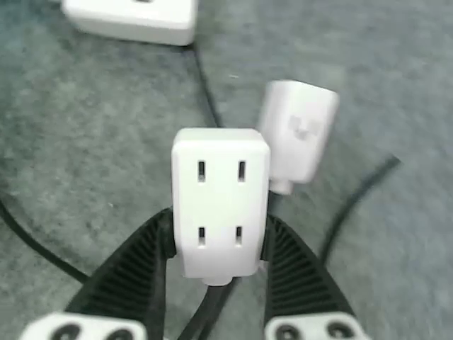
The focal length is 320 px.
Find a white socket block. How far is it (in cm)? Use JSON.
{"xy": [219, 164], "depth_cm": 10.6}
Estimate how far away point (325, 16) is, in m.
0.192
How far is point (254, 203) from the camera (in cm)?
11.2
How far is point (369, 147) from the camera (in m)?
0.212
